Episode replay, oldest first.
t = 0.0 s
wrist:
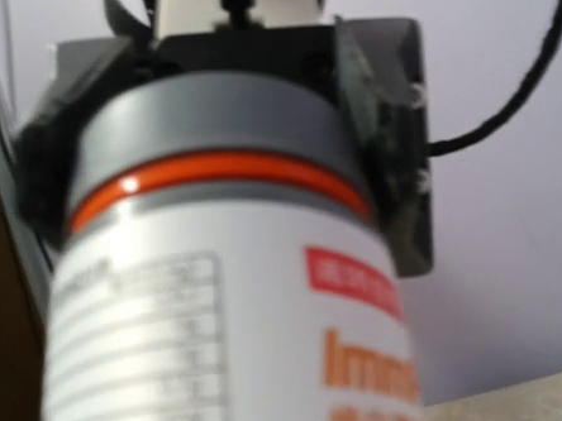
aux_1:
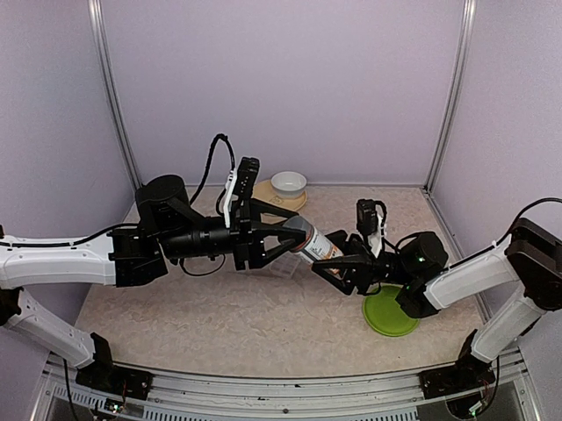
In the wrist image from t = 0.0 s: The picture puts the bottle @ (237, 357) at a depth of 6.6 centimetres.
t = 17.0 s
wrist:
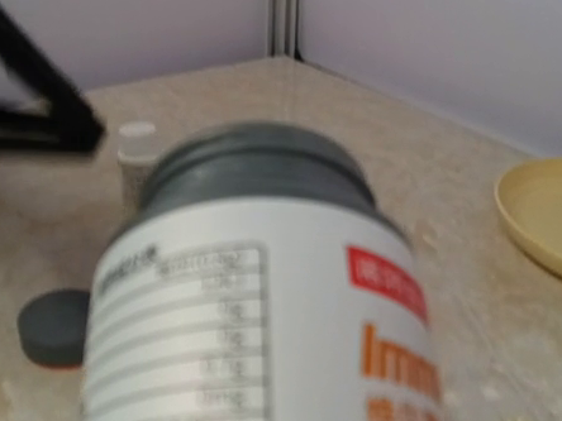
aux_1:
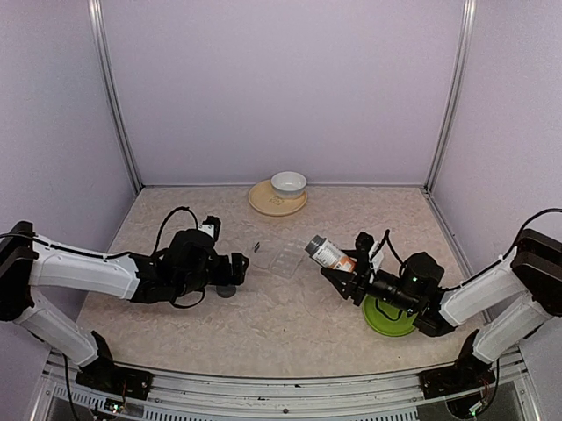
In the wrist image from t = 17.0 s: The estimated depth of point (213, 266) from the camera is 7.6 centimetres.
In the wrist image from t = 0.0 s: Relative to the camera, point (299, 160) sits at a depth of 8.6 centimetres.
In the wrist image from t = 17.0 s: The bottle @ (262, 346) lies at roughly 6.9 centimetres from the camera.
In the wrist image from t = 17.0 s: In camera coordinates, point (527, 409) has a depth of 31.8 centimetres.
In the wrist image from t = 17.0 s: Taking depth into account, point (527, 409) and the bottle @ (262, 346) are 29.4 centimetres apart.
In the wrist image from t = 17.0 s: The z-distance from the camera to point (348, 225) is 8.3 centimetres.
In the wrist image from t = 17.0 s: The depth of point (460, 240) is 46.5 centimetres.
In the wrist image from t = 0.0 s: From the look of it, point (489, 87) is 70.2 centimetres from the camera.
